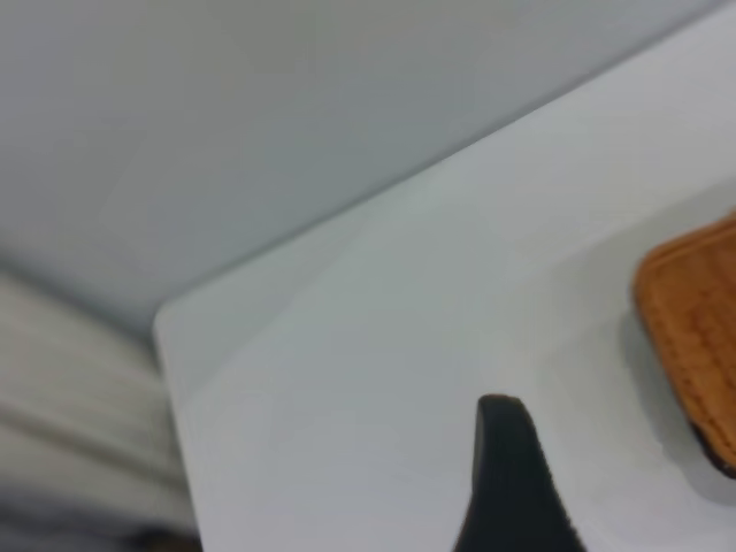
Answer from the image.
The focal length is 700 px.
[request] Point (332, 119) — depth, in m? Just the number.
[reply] 0.761
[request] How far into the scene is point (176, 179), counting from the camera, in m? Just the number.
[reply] 0.739
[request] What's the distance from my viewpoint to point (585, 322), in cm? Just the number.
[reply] 71.5
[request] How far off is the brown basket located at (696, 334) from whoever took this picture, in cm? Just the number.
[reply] 59.8
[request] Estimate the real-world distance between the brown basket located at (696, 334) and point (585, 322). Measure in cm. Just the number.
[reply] 13.0
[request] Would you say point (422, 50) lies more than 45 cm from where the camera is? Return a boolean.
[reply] True
